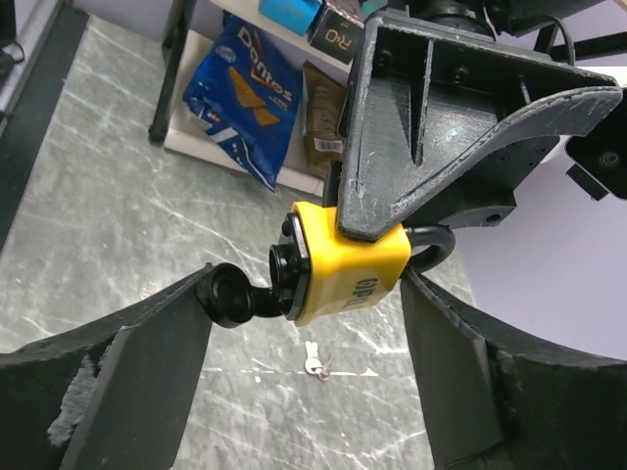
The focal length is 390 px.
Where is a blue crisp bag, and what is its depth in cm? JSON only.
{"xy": [245, 90], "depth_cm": 54.5}
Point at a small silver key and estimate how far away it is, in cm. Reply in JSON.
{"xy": [312, 362], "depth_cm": 46.9}
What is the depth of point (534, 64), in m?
0.14
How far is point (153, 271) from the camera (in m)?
0.42
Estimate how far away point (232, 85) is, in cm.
51.7
